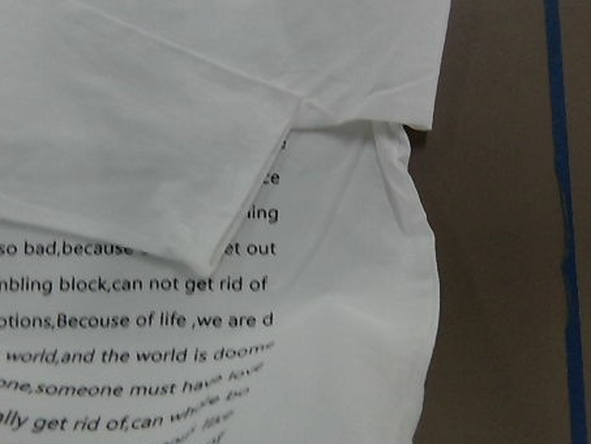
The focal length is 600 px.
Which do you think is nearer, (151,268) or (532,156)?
(151,268)

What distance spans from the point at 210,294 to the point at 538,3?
0.967 feet

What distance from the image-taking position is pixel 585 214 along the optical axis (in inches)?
15.23

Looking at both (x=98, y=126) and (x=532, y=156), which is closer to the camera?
(x=98, y=126)

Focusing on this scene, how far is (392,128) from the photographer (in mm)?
388

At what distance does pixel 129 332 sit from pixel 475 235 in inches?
8.63

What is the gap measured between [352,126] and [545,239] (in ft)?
0.471

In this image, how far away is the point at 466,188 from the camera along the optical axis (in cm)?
39.0

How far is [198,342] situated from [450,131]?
21.0cm

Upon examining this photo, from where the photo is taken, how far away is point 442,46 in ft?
1.316

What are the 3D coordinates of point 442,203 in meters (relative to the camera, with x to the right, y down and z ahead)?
(0.095, -0.012, 0.387)

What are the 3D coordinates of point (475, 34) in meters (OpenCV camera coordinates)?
(0.122, -0.127, 0.408)

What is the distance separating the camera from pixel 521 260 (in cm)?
38.3

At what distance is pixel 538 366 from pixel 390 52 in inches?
8.69

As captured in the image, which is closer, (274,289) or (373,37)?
(274,289)

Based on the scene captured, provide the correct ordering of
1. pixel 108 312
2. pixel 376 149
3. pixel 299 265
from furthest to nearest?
pixel 376 149 > pixel 299 265 > pixel 108 312

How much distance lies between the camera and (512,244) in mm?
384

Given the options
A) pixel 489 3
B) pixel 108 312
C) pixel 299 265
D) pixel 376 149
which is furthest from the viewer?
pixel 489 3

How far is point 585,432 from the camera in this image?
1.198ft

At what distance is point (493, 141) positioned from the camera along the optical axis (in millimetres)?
395

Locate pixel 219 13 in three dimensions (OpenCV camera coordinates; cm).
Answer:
(-4.9, -13.5, 39.5)

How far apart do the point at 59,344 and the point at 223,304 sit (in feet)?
0.300

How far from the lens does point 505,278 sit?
0.381 metres
